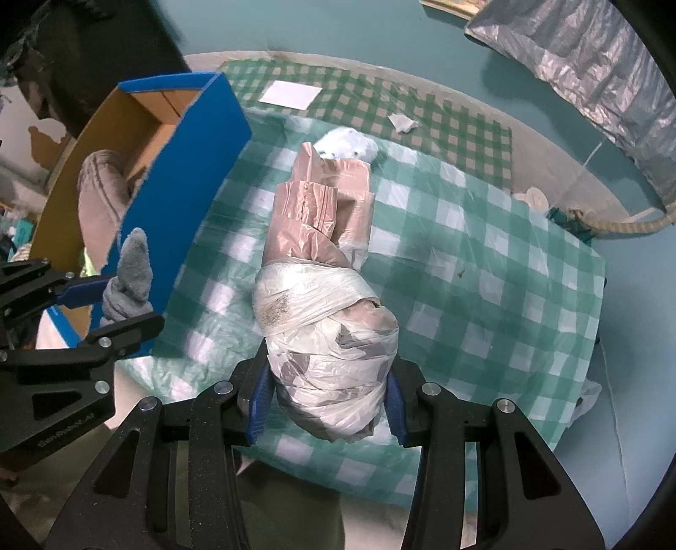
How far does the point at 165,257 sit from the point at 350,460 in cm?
28.5

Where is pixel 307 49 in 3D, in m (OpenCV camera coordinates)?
(-0.070, -0.783, 0.659)

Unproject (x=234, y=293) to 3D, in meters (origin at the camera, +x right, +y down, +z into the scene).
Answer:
(-0.096, 0.020, 0.258)

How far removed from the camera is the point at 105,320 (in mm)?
111

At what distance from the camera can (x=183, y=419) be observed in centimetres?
6.3

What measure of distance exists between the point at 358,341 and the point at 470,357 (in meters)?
0.214

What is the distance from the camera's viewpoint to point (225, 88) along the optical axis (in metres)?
0.200

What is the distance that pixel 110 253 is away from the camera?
155 millimetres

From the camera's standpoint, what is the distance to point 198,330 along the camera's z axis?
253 mm

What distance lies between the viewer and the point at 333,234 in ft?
0.308

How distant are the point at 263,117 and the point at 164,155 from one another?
0.555 ft

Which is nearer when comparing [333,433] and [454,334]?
[333,433]

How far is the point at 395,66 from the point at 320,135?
64.5 cm

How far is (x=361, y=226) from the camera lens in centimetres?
9.2

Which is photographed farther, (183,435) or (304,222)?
(304,222)

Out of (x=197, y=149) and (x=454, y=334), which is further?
(x=454, y=334)

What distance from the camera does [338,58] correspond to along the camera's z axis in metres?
0.665
